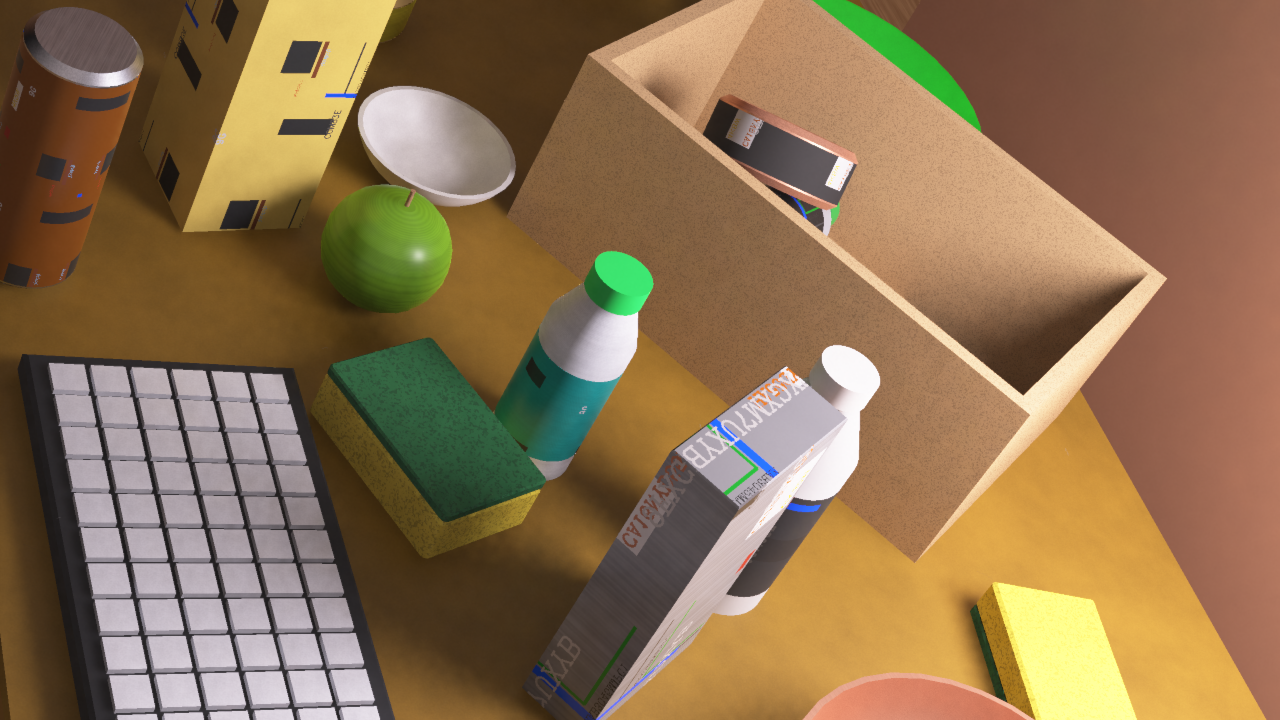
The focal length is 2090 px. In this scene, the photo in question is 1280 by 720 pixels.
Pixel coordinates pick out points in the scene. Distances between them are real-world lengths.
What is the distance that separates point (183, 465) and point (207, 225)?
17.9 centimetres

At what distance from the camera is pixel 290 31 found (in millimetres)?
994

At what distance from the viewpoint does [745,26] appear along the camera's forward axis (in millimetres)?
1271

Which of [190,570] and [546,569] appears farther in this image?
[546,569]

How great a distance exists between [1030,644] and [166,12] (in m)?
0.592

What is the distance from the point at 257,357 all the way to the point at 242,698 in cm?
21.9

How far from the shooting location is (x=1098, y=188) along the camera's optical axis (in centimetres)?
147.4

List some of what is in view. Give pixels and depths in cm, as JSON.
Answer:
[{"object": "can", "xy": [781, 152], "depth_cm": 112.5}, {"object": "bowl", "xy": [435, 145], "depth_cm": 119.8}]

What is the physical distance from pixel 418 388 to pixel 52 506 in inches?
7.48

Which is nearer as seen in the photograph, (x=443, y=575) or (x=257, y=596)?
(x=257, y=596)

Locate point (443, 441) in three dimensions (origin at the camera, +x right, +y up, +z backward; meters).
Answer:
(-0.093, -0.038, -0.988)

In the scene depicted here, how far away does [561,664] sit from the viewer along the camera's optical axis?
0.927 metres

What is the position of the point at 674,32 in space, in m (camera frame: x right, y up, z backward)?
(0.019, 0.183, -1.171)

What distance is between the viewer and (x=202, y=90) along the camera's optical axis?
1.035 metres

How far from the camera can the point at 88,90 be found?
91.2cm

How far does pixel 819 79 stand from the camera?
126.5 centimetres

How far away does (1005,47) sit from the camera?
5.169 ft

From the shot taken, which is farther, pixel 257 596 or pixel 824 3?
pixel 824 3
